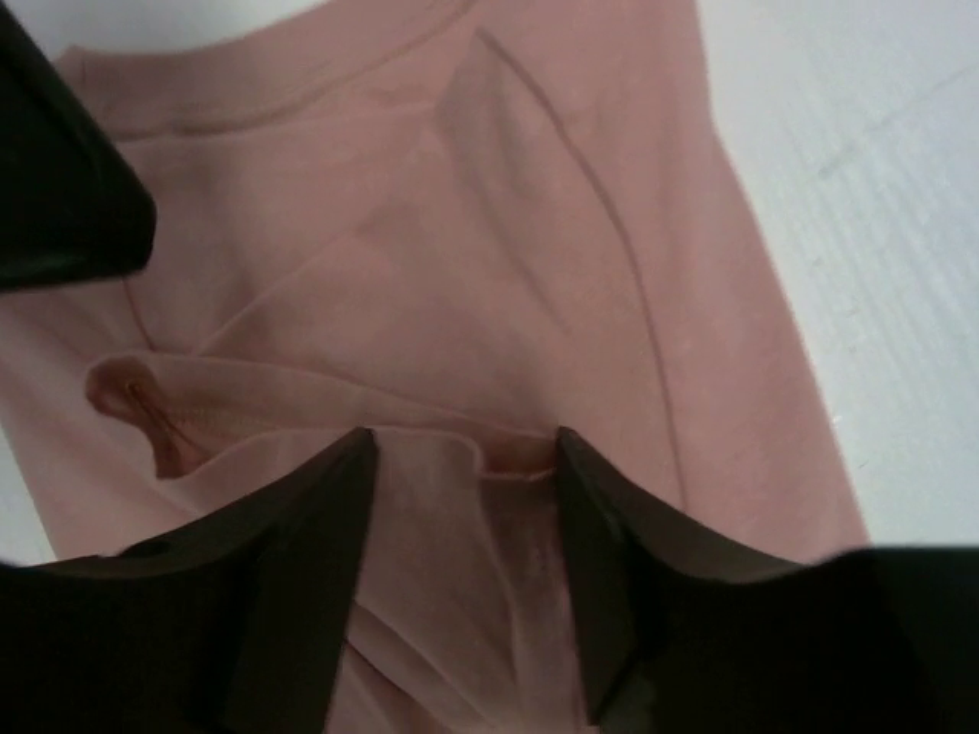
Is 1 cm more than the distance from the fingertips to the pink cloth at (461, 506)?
no
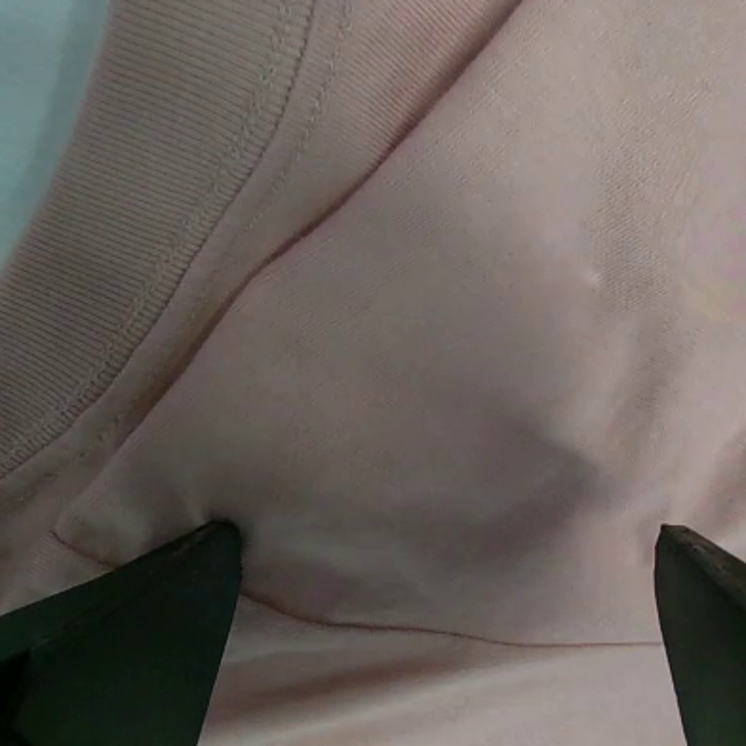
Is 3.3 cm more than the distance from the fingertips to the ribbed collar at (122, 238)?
no
